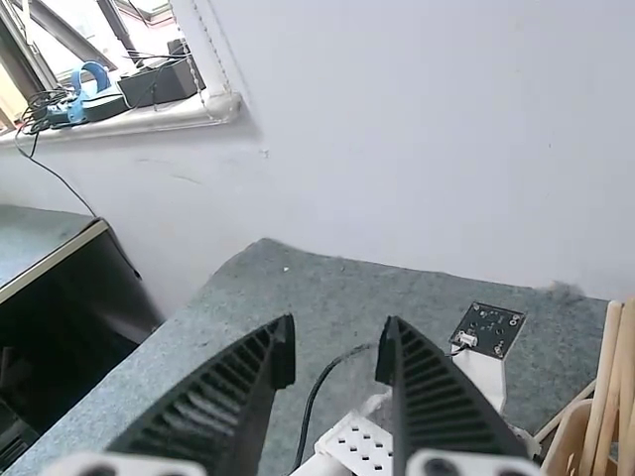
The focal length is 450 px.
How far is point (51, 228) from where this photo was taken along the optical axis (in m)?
1.217

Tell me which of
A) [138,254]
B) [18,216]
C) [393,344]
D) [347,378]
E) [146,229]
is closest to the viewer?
[393,344]

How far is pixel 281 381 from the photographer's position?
115mm

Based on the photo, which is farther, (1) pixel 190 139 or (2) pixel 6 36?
(2) pixel 6 36

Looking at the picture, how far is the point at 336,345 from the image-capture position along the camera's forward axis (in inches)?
21.76

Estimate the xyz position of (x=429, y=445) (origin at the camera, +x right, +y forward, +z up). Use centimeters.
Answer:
(1.8, 8.1, -3.7)

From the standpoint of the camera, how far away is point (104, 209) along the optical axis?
108.9 centimetres

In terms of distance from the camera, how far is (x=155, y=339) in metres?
0.681

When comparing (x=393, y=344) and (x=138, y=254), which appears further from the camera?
(x=138, y=254)

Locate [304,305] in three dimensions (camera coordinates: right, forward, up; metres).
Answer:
(-0.033, 0.634, -0.096)

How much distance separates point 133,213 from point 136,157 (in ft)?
0.699

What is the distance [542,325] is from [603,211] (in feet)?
0.452

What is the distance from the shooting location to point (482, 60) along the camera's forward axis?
0.394 metres

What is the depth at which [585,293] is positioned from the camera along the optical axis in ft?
1.594

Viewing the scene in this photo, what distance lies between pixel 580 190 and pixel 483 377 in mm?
234

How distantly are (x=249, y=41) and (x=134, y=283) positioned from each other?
1024mm

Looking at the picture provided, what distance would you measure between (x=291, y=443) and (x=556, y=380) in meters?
0.268

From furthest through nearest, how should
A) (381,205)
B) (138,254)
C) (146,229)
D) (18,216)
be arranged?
1. (18,216)
2. (138,254)
3. (146,229)
4. (381,205)

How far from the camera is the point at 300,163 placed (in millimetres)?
604

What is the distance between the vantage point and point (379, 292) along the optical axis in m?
0.607

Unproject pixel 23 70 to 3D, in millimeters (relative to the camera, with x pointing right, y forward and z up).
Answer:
(-772, 1132, 426)

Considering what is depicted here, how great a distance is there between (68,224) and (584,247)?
3.927 ft
